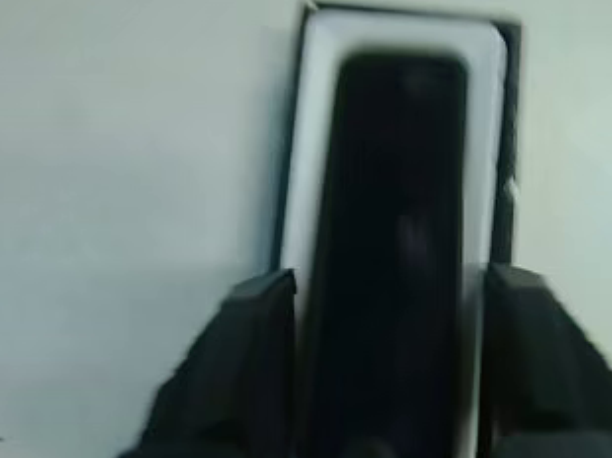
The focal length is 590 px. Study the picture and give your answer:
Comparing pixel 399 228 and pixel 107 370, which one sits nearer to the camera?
pixel 399 228

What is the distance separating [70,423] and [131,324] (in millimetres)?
26

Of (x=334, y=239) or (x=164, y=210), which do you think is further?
(x=164, y=210)

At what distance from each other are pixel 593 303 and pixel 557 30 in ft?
0.230

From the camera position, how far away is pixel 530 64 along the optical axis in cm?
14.9

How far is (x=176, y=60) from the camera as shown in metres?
0.155

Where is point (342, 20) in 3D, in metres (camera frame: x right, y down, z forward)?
(0.008, -0.042, 0.125)

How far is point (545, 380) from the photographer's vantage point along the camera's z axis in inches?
2.95

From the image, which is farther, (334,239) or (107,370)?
(107,370)

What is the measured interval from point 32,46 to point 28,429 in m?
0.091

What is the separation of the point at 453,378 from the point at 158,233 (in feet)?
0.254

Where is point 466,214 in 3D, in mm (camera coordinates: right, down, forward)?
(32, -3, 114)

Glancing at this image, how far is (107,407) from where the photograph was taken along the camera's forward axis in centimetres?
13.5

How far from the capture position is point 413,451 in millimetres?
103

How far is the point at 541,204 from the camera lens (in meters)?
0.139

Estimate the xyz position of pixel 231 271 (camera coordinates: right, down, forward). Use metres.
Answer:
(-0.017, 0.010, 0.141)

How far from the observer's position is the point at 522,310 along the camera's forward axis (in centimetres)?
9.0

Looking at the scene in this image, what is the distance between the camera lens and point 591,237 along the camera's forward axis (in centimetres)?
13.6

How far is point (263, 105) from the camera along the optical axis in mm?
151

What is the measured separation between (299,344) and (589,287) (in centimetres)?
7.3

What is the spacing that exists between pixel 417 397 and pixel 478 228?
0.035 m
